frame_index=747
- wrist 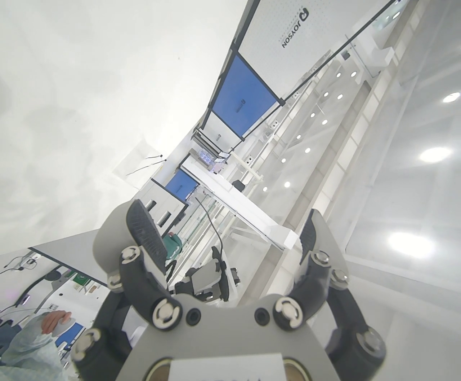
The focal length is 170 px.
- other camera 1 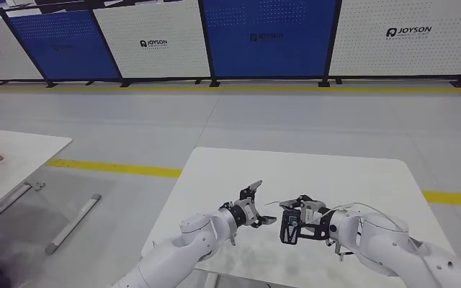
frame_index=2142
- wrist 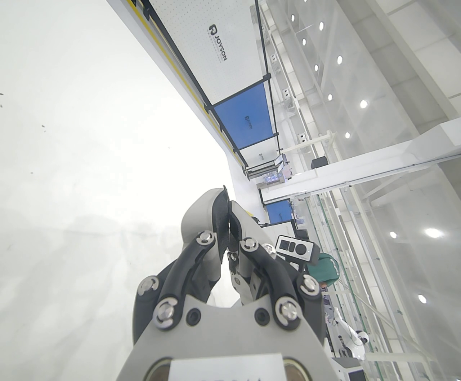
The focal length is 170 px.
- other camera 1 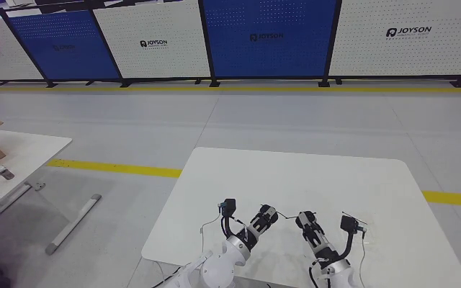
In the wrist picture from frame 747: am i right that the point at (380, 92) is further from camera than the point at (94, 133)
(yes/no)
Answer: yes
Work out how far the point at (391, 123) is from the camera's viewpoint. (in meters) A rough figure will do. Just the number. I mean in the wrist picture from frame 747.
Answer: 3.5
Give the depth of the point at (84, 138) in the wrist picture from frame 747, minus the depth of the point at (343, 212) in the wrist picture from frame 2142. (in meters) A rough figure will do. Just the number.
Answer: -4.1
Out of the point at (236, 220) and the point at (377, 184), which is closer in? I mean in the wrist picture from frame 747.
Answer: point at (377, 184)
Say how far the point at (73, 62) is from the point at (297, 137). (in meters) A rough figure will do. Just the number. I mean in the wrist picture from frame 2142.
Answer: 4.9
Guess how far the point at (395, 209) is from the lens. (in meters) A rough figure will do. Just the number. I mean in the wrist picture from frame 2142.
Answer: 3.2
